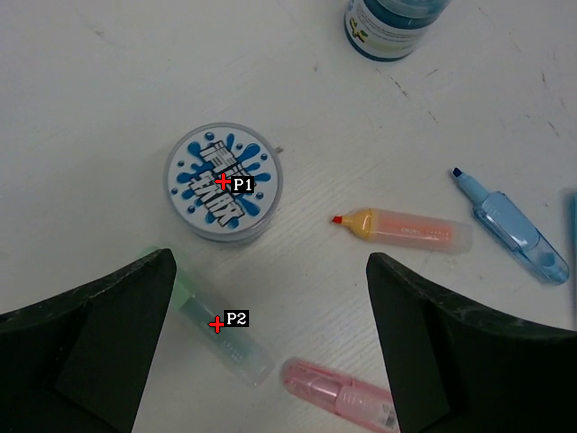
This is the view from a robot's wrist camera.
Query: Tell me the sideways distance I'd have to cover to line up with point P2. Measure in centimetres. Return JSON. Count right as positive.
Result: {"right_cm": -3.9}
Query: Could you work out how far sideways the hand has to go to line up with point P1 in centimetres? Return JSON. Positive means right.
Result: {"right_cm": -2.6}
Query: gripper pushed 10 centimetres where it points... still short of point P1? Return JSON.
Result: {"answer": false}
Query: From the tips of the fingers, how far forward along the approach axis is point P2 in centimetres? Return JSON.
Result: {"answer_cm": 1.4}
